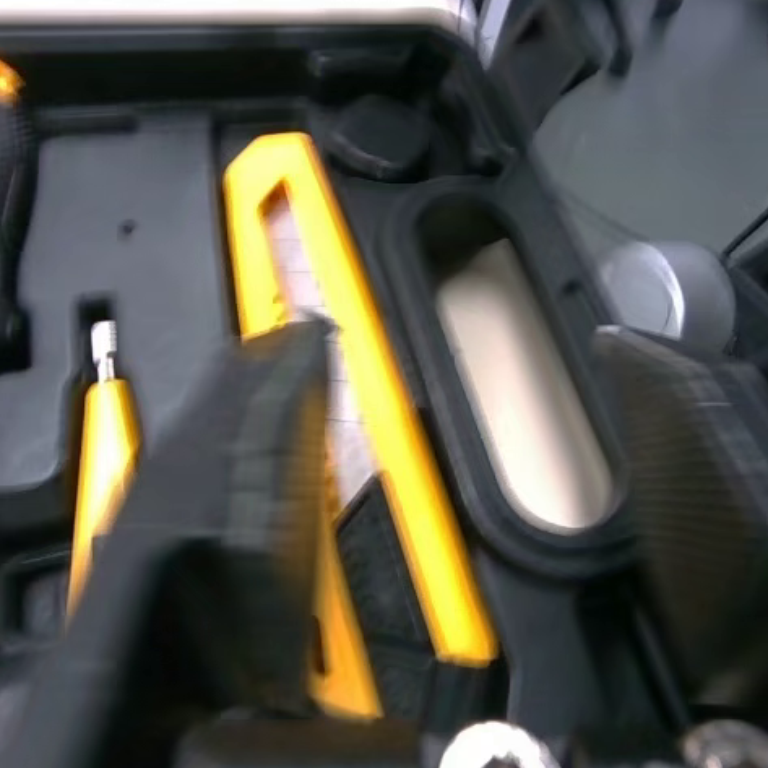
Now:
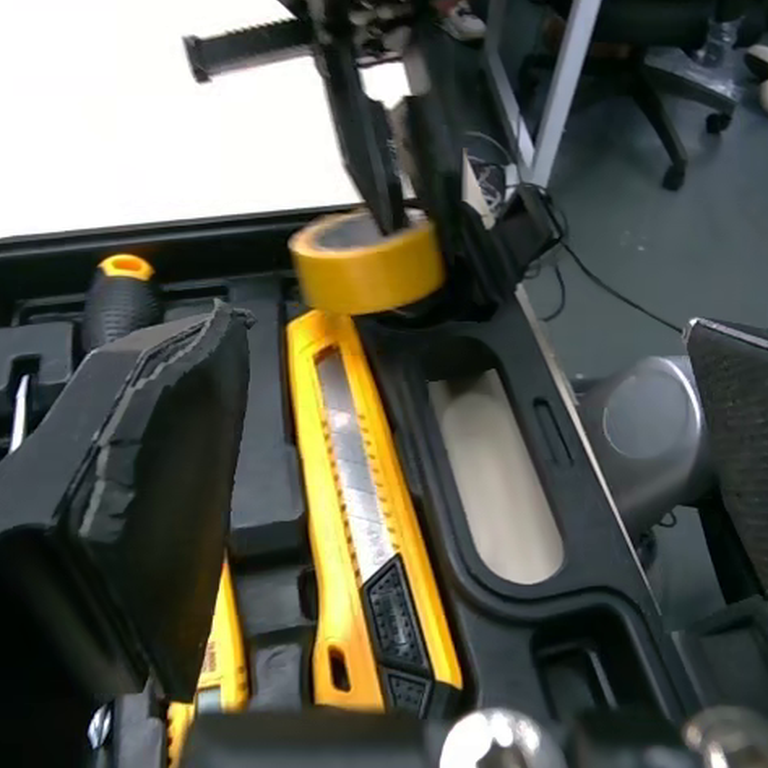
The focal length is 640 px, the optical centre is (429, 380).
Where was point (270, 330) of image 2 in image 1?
[201, 176]
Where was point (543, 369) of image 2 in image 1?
[570, 244]
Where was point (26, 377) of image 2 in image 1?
out of view
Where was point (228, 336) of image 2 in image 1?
on the gripper
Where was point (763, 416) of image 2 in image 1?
on the gripper
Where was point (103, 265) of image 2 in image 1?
out of view
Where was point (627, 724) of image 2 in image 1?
on the gripper
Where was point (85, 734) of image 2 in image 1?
on the gripper
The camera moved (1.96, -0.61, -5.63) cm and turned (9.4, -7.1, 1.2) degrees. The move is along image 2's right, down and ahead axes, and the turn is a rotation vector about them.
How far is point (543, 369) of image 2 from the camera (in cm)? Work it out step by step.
In image 1: (570, 244)
Lens distortion: small
Corrected for the turn = (570, 244) rotated by (-9.4, 7.1, -1.2) degrees = (650, 344)
Parallax in x = 650 - 543 = 107 px
Pixels from centre = 650 - 429 = 221 px
Depth = (focal length × move right - pixels from centre × move ahead) / parallax = (640 × 1.96 - 221 × (-5.63)) / 107 = (1254.4 - (-1244.23)) / 107 = 2498.63 / 107 = 23.4 cm
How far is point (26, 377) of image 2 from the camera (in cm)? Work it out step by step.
In image 1: out of view, so can't triangulate
Depth ≈ 21.2 cm
